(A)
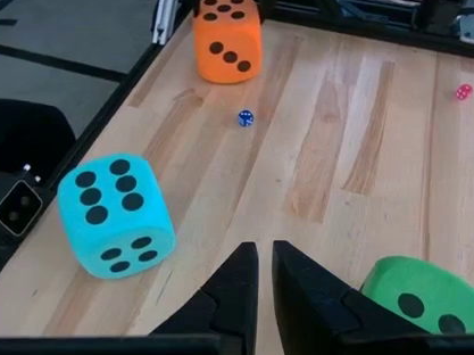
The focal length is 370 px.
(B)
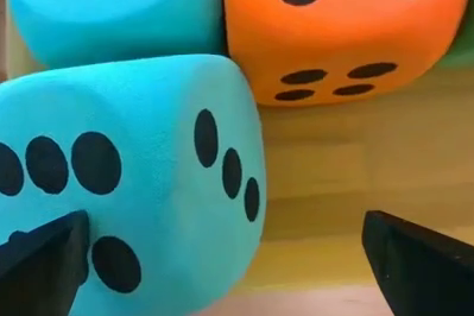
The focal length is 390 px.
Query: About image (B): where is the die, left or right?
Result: left
